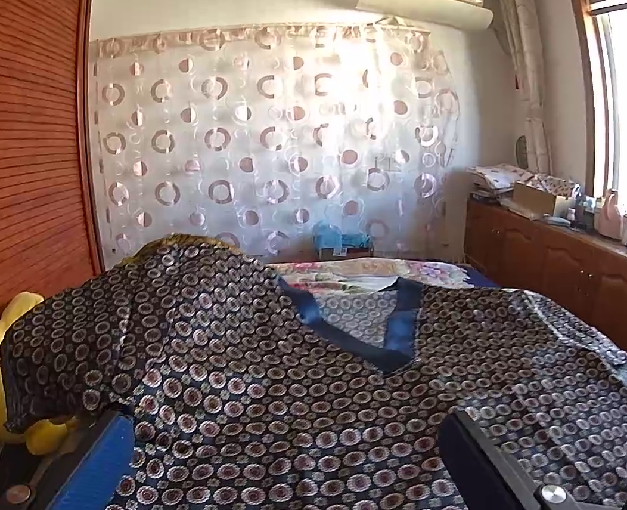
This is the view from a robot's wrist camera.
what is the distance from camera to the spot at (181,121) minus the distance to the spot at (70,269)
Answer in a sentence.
The depth of the spot at (181,121) minus the depth of the spot at (70,269) comes out to 0.98 metres.
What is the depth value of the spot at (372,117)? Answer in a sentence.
Measured from the camera, the spot at (372,117) is 2.15 metres away.
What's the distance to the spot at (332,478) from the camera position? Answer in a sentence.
The spot at (332,478) appears at a camera distance of 0.23 metres.
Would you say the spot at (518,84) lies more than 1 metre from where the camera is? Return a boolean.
True
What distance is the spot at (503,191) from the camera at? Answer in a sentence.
The range from the camera to the spot at (503,191) is 2.02 metres.
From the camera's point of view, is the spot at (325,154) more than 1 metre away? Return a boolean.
True
